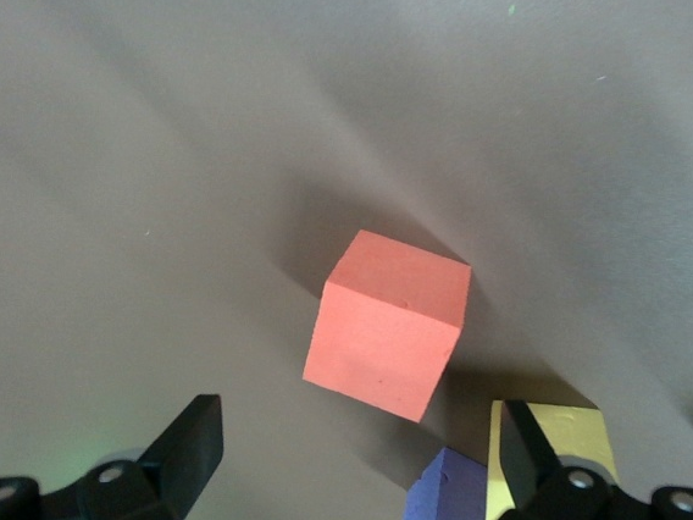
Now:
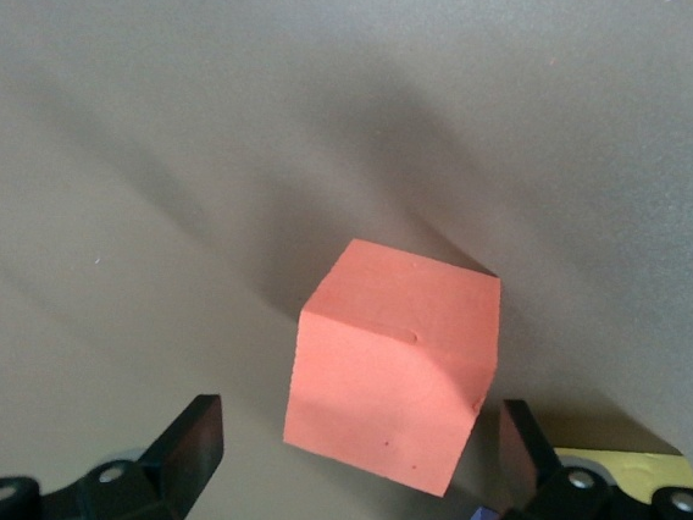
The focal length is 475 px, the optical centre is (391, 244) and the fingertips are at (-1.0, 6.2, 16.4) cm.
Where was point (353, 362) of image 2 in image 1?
[361, 321]
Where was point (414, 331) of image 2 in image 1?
[405, 300]
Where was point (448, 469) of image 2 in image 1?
[424, 401]
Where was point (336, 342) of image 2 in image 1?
[349, 305]
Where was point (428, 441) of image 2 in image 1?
[410, 381]
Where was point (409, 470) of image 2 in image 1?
[395, 402]
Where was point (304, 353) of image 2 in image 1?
[325, 312]
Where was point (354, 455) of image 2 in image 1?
[356, 390]
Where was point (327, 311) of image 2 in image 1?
[343, 283]
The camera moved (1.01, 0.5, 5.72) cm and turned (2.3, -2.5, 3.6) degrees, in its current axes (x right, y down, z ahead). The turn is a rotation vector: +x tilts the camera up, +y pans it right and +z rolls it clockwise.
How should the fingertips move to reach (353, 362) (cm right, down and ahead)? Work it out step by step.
In image 1: (361, 321)
Lens distortion: small
With the camera's turn undone = (361, 321) rotated by (-2.3, 2.5, -3.6) degrees = (387, 342)
Disparity in x = 387 − 353 = 34 px
Pixels from centre = 387 − 391 = -4 px
Depth = (focal length × move right − pixels from centre × move ahead) ÷ disparity = (475 × 1.01 − (-4) × 5.72) ÷ 34 = (479.75 − (-22.88)) ÷ 34 = 502.63 ÷ 34 = 14.8 cm
Right of the camera = (x − centre x) × depth ÷ focal length = (353 − 391) × 14.8 ÷ 475 = -1.2 cm
Down from the camera = (y − centre y) × depth ÷ focal length = (362 − 244) × 14.8 ÷ 475 = 3.7 cm
From the fingertips = (right, down, depth) − fingertips = (-1.2, 3.7, 14.8) − (-1.0, 6.2, 16.4) = (-0.2, -2.5, -1.6) cm
Is that point where the fingertips would close? no
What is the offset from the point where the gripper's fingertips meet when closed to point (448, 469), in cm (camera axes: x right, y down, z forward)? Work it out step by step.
In image 1: (424, 401)
Lens distortion: small
With the camera's turn undone = (424, 401) rotated by (-2.3, 2.5, -3.6) degrees = (456, 420)
Disparity in y = 420 − 469 = -49 px
Pixels from centre = 420 − 244 = 176 px
Depth = (focal length × move down − pixels from centre × move ahead) ÷ disparity = (475 × 0.5 − 176 × 5.72) ÷ (-49) = (237.5 − 1006.72) ÷ (-49) = -769.22 ÷ (-49) = 15.7 cm
Right of the camera = (x − centre x) × depth ÷ focal length = (448 − 391) × 15.7 ÷ 475 = 1.9 cm
Down from the camera = (y − centre y) × depth ÷ focal length = (469 − 244) × 15.7 ÷ 475 = 7.4 cm
From the fingertips = (right, down, depth) − fingertips = (1.9, 7.4, 15.7) − (-1.0, 6.2, 16.4) = (2.9, 1.2, -0.7) cm
Is that point where the fingertips would close? maybe
